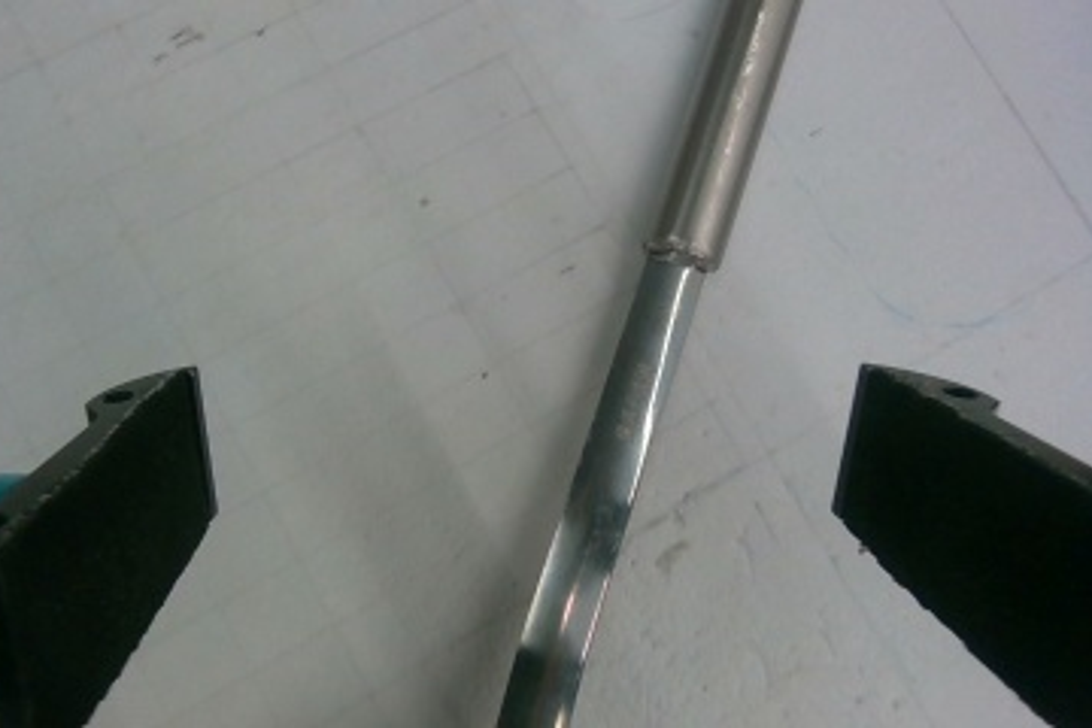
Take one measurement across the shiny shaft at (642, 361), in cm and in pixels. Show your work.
True size ≈ 1.6 cm
Endpoints: (615, 352), (670, 370)
Apparent size = sqrt((670 - 615)^2 + (370 - 352)^2) = 58 px
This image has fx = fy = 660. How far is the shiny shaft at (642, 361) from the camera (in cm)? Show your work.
Depth = focal length * true size / apparent size = 660 * 1.6 / 58 = 18.2 cm
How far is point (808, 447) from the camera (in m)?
0.184
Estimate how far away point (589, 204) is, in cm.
18.7
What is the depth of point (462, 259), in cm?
18.3
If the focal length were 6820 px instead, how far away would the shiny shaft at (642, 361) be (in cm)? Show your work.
Depth = focal length * true size / apparent size = 6820 * 1.6 / 58 = 188.1 cm
